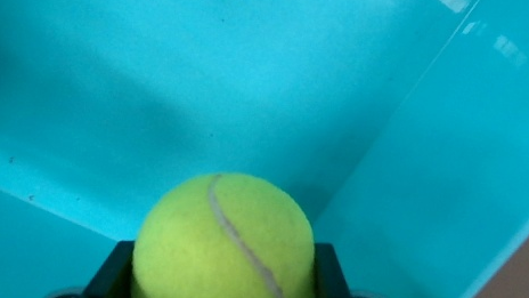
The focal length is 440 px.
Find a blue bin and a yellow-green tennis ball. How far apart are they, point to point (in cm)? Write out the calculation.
Blue bin: at (364, 18), depth: about 21.9 cm
Yellow-green tennis ball: at (225, 255), depth: about 13.0 cm
Gap across the image: about 10.7 cm
Depth gap = 21.9 - 13.0 = 8.9 cm
Straight-line distance = sqrt(gap across the image^2 + depth gap^2) = sqrt(10.7^2 + 8.9^2) = 13.9 cm
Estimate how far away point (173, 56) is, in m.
0.218
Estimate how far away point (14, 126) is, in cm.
22.2
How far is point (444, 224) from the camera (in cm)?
17.1
